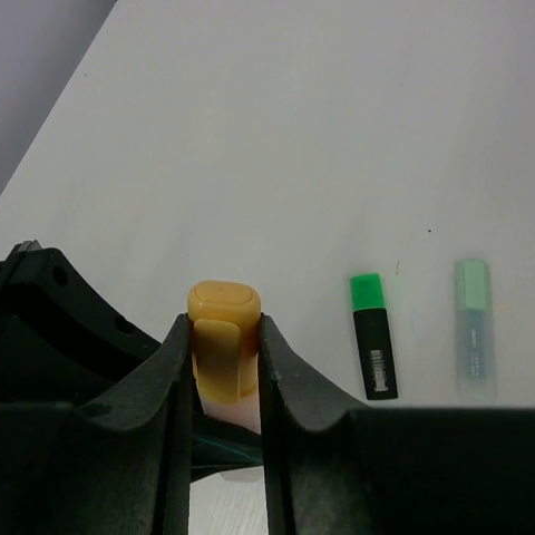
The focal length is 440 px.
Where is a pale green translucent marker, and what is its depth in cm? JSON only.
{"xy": [473, 284], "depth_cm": 34.7}
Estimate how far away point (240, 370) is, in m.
0.14
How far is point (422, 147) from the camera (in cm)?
42.6
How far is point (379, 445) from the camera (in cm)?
3.8
